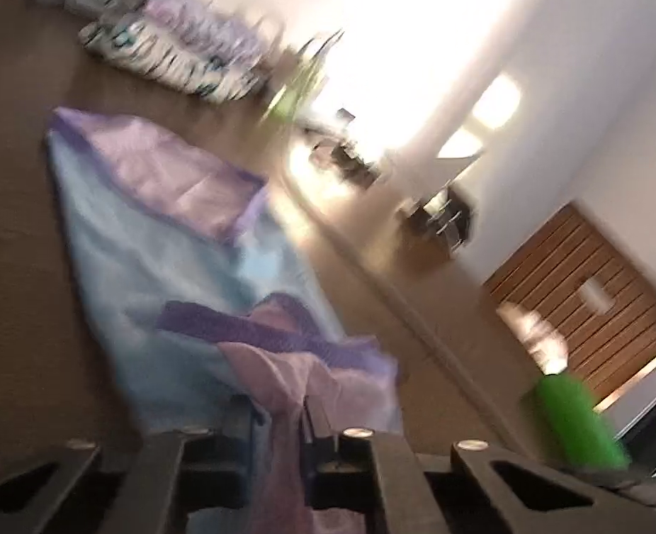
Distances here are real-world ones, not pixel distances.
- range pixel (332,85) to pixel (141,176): 55.4cm
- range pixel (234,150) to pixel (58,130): 20.2cm
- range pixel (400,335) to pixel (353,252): 10.0cm
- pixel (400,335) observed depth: 38.6cm
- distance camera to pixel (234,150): 48.0cm
